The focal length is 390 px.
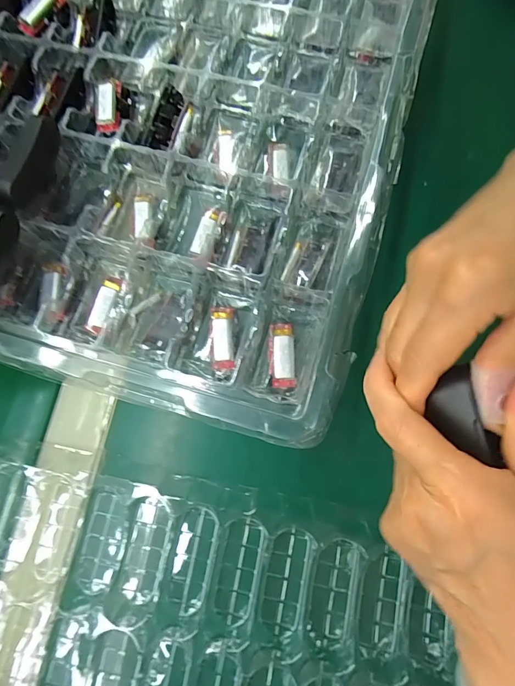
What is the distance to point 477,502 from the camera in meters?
0.151

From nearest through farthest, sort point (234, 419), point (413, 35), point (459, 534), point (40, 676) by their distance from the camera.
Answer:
1. point (459, 534)
2. point (234, 419)
3. point (40, 676)
4. point (413, 35)

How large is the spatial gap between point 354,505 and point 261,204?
226mm

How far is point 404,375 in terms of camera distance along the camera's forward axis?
0.175 m

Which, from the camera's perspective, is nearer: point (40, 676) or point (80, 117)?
point (40, 676)

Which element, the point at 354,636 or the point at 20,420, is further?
the point at 20,420

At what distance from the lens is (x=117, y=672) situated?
0.249 metres

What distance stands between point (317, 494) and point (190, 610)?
0.360 feet

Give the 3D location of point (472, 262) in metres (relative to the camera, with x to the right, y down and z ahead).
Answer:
(0.081, -0.030, 0.148)

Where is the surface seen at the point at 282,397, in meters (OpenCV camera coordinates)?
(0.016, 0.035, 0.250)

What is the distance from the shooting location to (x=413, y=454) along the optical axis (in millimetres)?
166

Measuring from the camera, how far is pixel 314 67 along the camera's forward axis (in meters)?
0.315

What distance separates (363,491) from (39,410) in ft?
0.808

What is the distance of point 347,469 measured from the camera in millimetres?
302

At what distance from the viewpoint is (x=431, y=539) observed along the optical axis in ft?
0.540

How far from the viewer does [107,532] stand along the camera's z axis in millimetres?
265

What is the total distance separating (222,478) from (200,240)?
16.9 centimetres

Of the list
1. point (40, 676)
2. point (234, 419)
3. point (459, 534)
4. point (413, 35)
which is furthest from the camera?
point (413, 35)

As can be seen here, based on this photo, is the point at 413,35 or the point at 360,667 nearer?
the point at 360,667

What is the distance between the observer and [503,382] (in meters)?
0.165

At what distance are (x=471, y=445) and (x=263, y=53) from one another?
33.1 cm

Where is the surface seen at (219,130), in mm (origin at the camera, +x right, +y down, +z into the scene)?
(-29, -164, 304)
